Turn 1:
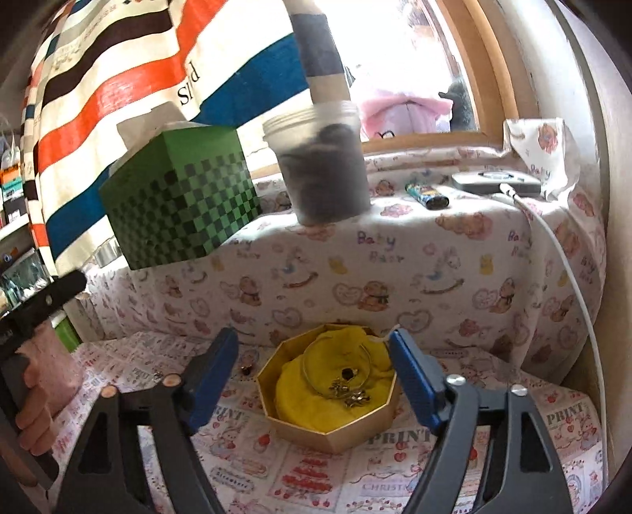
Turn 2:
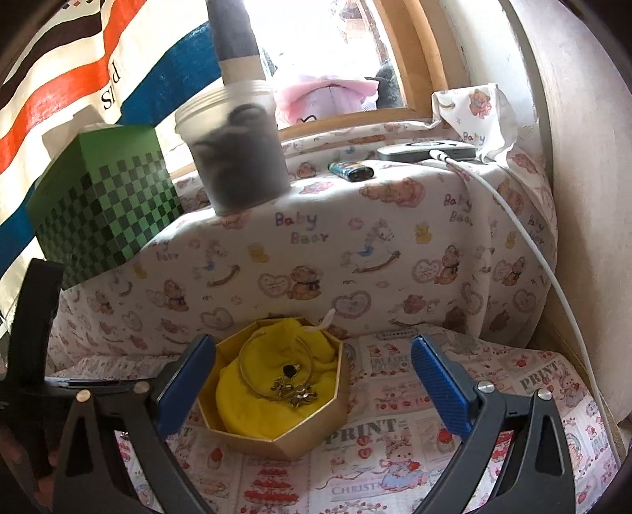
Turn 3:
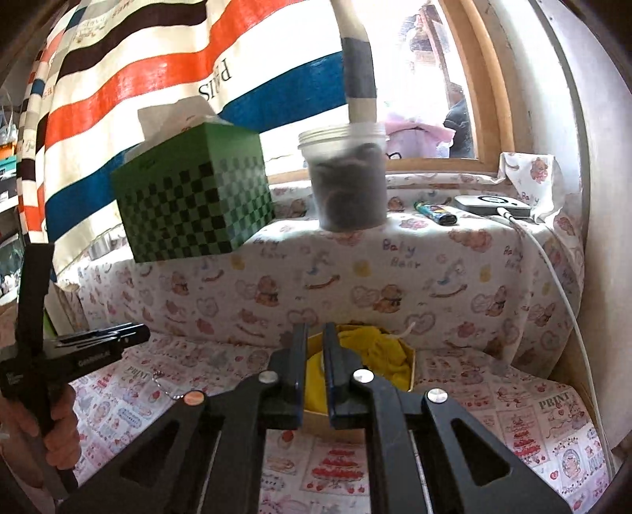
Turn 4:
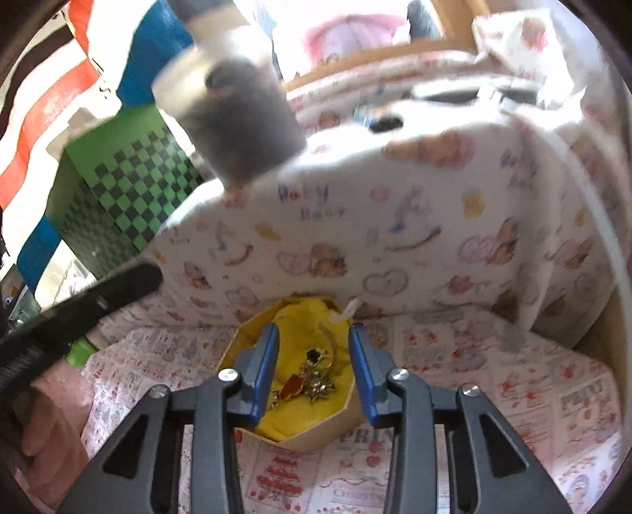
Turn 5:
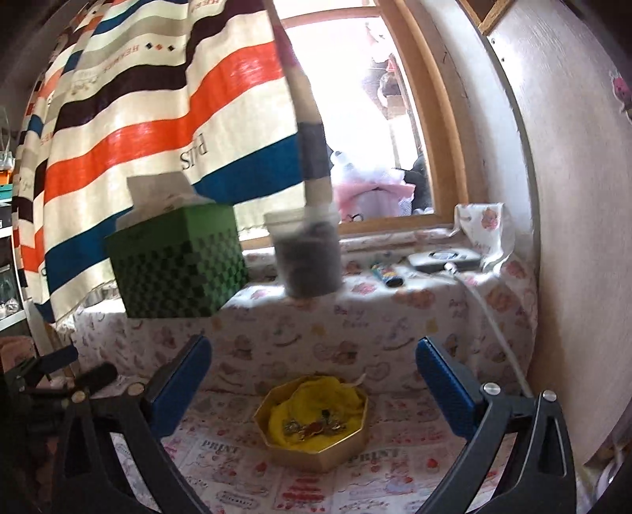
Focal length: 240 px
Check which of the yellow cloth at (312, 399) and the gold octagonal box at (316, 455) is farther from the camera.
the yellow cloth
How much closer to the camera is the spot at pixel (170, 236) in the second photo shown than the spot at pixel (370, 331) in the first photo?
3.3 cm
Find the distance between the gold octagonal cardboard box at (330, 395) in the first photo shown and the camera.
19.1 cm
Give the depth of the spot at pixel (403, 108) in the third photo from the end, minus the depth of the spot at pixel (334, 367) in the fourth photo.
15.6 cm
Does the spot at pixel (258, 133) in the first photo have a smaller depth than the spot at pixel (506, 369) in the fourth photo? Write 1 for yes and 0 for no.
0
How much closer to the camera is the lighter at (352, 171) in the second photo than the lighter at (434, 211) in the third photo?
5.3 cm
